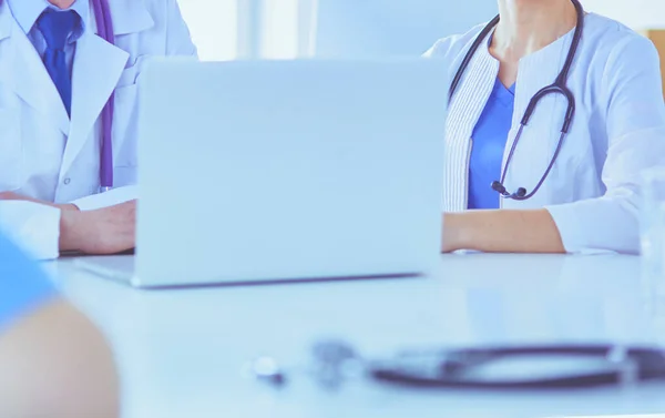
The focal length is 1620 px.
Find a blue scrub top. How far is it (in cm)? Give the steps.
Location: (490, 148)
Opposite edges: (478, 209), (502, 83)
Size in pixels = √((502 - 478)² + (209 - 83)²) = 128 px
Actual size ≈ 19.7 cm
Distance = focal length · actual size / size in pixels = 1620 · 19.7 / 128 = 249.3 cm
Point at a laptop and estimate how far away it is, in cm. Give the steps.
Location: (285, 171)
Opposite edges: (75, 261), (441, 148)
Size in pixels = √((441 - 75)² + (261 - 148)²) = 383 px
Actual size ≈ 40.0 cm
Distance = focal length · actual size / size in pixels = 1620 · 40.0 / 383 = 169.2 cm
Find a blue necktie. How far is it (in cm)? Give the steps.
Location: (55, 50)
Opposite edges: (53, 10), (70, 116)
Size in pixels = √((70 - 53)² + (116 - 10)²) = 107 px
Actual size ≈ 15.5 cm
Distance = focal length · actual size / size in pixels = 1620 · 15.5 / 107 = 234.7 cm
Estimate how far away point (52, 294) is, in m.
1.141
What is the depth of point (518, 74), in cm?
250.3
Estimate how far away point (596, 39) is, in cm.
246.3
